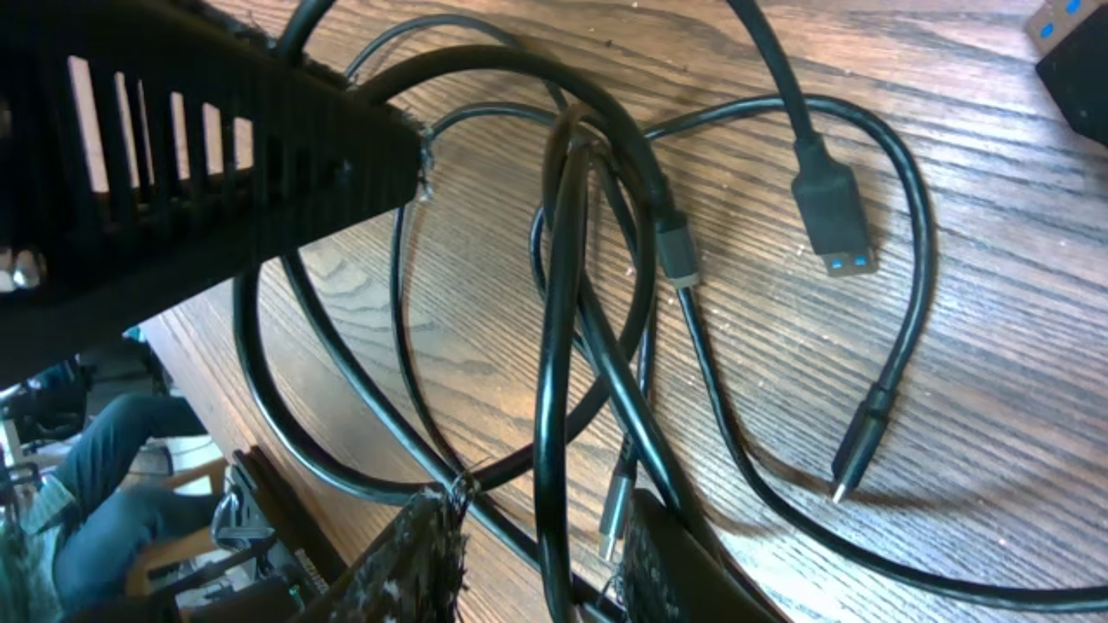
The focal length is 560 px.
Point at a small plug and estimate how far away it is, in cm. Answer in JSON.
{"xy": [859, 443], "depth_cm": 15.6}
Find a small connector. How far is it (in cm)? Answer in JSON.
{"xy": [824, 184], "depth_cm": 13.9}
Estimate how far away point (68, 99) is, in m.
0.073
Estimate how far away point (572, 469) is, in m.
0.238
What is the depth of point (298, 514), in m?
0.414
